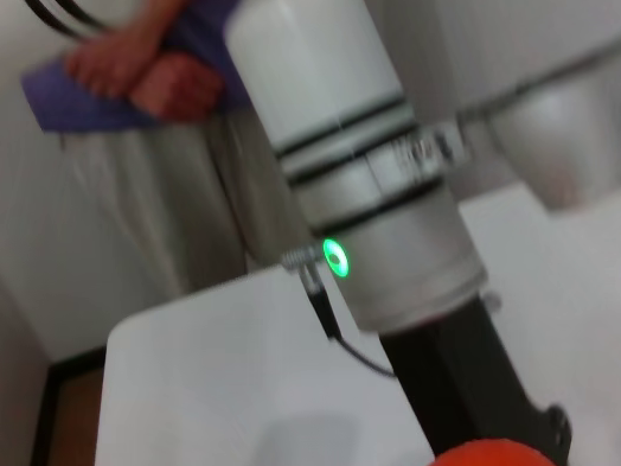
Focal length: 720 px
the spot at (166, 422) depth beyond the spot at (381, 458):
10.0 cm
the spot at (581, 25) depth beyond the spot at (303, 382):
15.4 cm
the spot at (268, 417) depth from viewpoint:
57.0 cm
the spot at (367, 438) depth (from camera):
52.1 cm
